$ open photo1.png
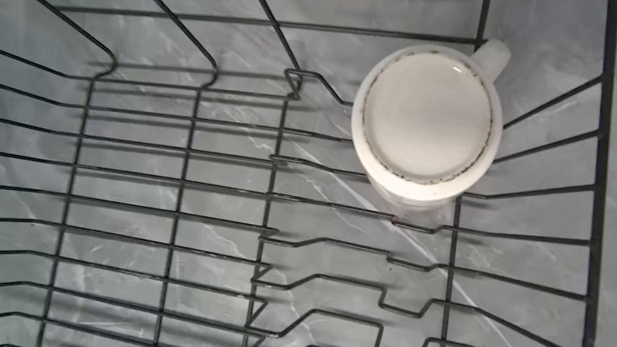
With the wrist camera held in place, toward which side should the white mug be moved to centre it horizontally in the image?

left

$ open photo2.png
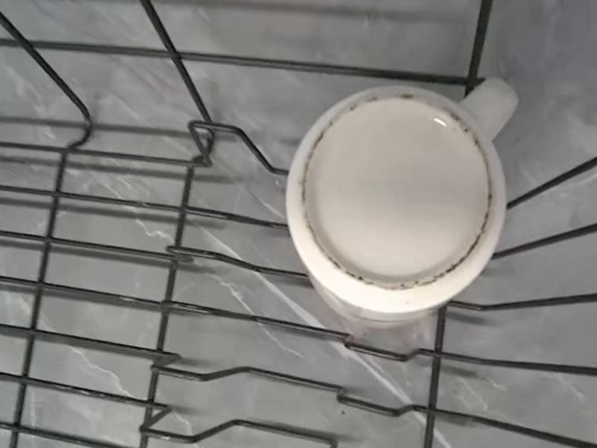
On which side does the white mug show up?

right

